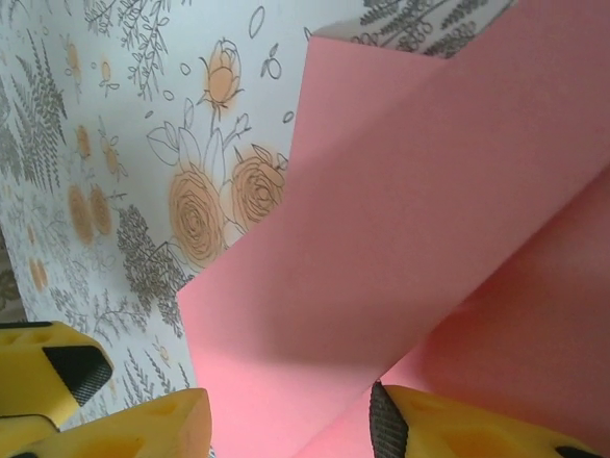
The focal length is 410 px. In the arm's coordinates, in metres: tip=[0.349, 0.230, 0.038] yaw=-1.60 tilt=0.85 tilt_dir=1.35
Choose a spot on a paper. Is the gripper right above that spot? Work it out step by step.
Paper: pixel (364, 259)
Going straight down, the gripper lands at: (335, 378)
Gap right in the image: about 0.005 m
Gap up in the image: about 0.032 m
Image right, in the arm's axes = (cos(yaw), sin(yaw)) = (cos(-1.60), sin(-1.60)) = (-0.029, -1.000)
Image up, in the arm's axes = (-sin(yaw), cos(yaw)) = (1.000, -0.029)
Move = gap right * image right + gap up * image up = 0.005 * (-0.029, -1.000) + 0.032 * (1.000, -0.029) = (0.032, -0.006) m
New position = tip + move = (0.349, 0.230) + (0.032, -0.006) = (0.381, 0.224) m
Length of the move = sqrt(0.032^2 + (-0.006)^2) = 0.033 m
Lined up (within 0.02 m)? 0.033 >= 0.02, so no
